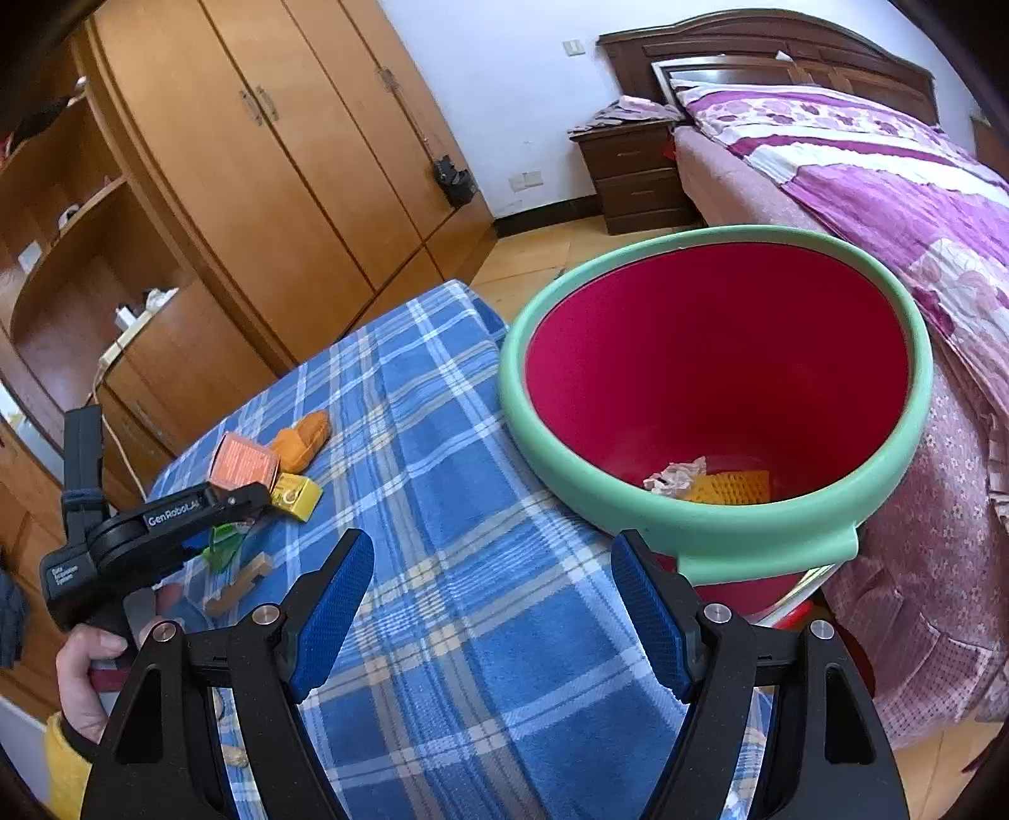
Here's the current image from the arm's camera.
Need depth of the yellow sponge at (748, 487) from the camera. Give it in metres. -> 0.317
